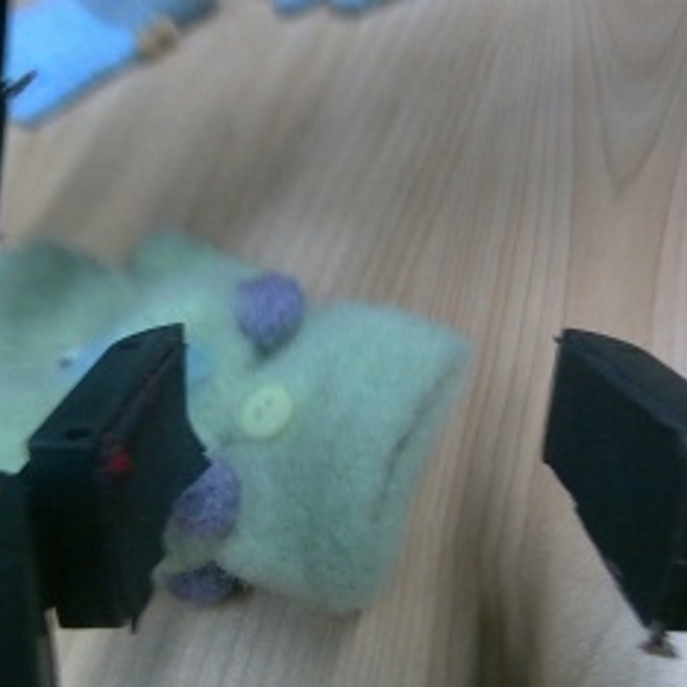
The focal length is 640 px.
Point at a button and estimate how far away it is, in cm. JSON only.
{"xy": [277, 427], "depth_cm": 13.5}
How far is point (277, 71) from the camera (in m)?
0.24
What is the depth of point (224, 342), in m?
0.14
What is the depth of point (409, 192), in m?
0.19
